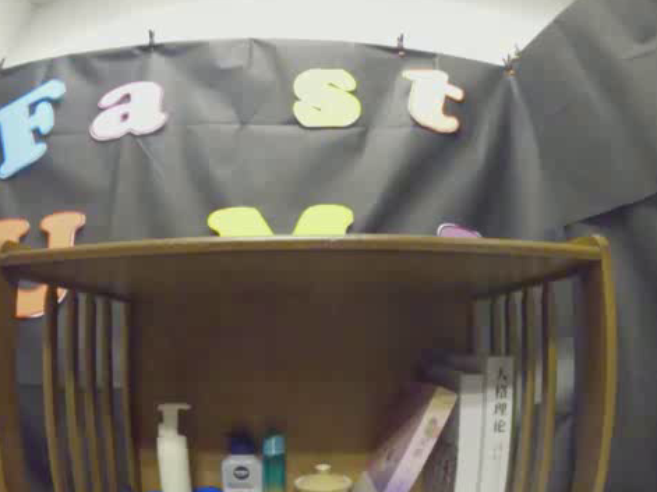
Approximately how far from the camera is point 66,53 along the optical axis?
1.170m

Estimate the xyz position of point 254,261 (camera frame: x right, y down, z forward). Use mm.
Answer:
(-65, 14, 394)

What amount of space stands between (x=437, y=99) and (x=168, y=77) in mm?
796

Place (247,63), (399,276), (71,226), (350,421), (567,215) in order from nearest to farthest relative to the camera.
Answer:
1. (399,276)
2. (350,421)
3. (71,226)
4. (567,215)
5. (247,63)

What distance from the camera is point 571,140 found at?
1112 millimetres

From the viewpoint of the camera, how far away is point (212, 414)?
61.3 cm

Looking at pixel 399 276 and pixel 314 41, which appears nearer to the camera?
pixel 399 276

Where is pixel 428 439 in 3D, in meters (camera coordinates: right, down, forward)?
(0.123, 0.258, 0.478)

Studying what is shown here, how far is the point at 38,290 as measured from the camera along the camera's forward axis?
0.913 metres

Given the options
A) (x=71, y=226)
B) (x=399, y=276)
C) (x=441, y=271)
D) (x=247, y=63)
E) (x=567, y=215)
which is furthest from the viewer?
(x=247, y=63)

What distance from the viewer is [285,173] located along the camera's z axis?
3.782 ft

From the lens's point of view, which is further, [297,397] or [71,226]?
[71,226]

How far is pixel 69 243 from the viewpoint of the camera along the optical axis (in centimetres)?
99.5

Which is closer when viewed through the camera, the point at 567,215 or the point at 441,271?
the point at 441,271

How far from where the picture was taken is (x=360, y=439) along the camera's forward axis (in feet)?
2.013

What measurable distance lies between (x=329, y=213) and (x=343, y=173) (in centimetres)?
14.6

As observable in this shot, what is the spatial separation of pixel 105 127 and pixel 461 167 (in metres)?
0.989

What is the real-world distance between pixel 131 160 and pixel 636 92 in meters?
1.285

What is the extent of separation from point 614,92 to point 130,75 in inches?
52.17

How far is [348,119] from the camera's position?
123.2cm

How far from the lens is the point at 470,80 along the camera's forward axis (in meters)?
1.360

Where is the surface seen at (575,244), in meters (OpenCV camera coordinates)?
(0.226, -0.014, 0.372)

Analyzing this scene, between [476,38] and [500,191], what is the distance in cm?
76.2
